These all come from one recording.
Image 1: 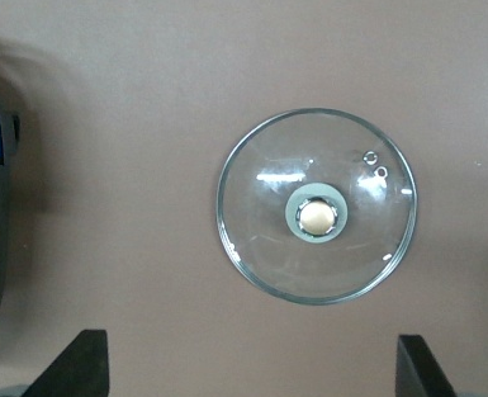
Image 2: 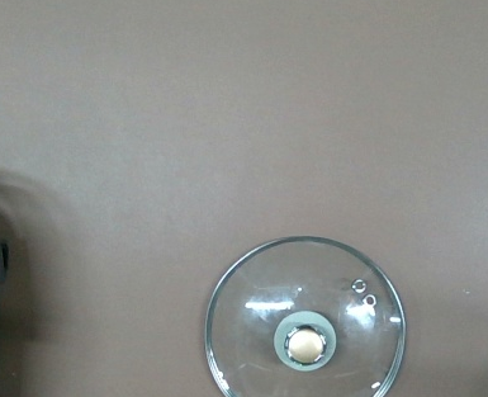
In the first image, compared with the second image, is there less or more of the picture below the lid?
more

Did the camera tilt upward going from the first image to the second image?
yes

